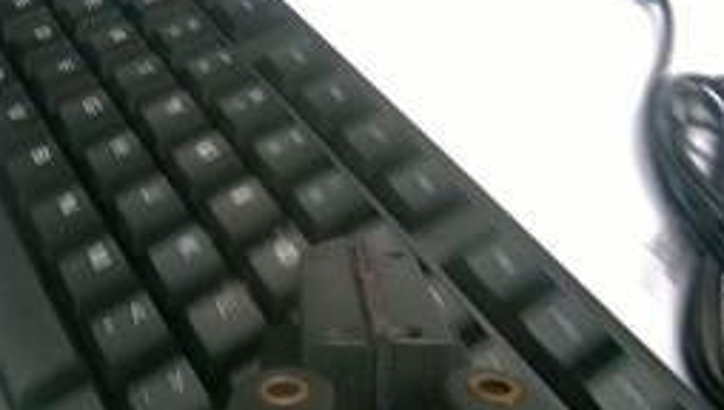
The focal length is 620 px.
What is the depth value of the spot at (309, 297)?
~3.5 in
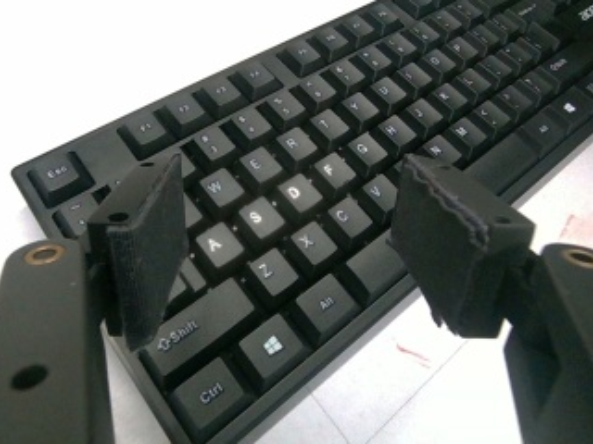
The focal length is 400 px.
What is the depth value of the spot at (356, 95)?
~7.3 in
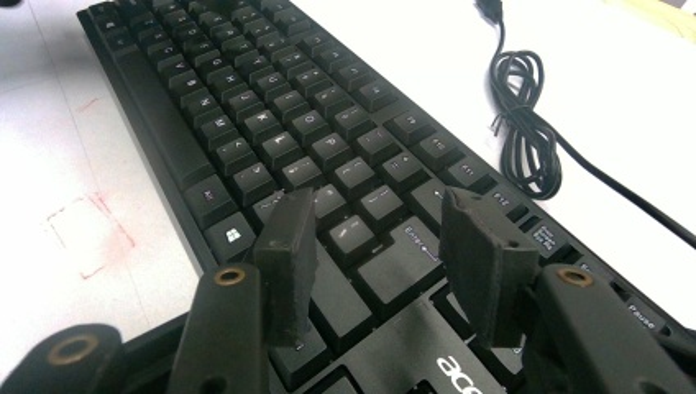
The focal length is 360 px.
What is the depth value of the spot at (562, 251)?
~5.3 in
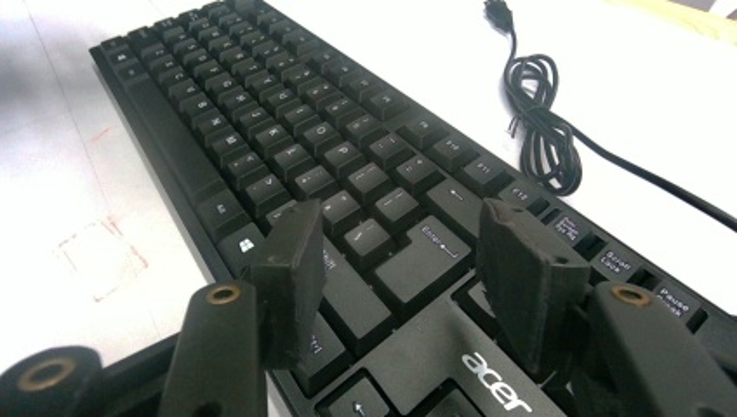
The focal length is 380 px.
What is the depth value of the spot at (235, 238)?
~5.8 in
